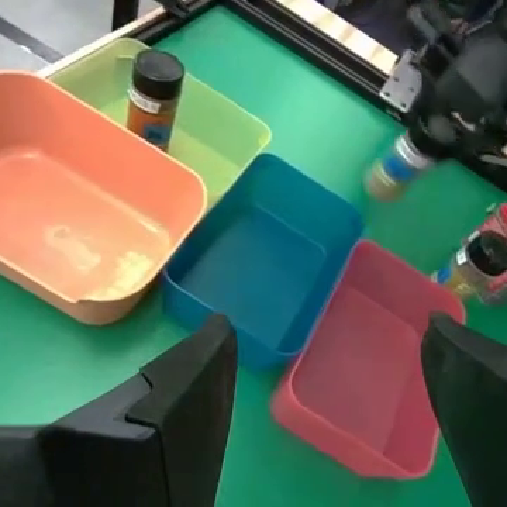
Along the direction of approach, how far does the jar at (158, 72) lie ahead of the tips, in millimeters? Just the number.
334

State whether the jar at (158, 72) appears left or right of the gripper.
left

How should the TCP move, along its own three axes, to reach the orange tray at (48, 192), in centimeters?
22.7 to the left, then 2.9 down, then 31.1 forward

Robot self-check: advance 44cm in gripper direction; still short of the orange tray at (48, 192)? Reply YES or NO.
NO

